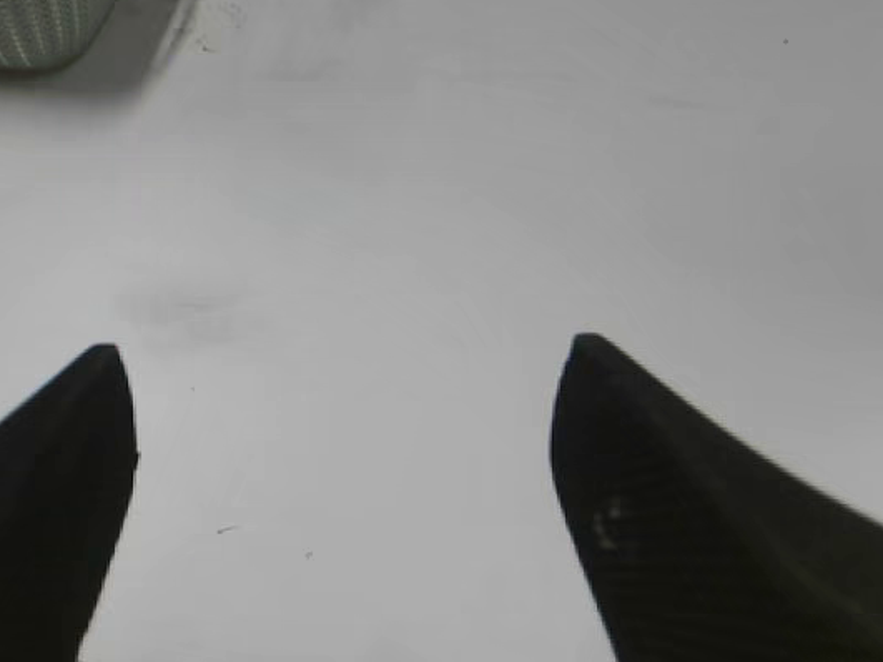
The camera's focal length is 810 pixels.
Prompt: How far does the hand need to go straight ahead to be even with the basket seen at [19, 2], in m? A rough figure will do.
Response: around 0.27 metres

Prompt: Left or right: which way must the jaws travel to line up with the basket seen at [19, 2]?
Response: left

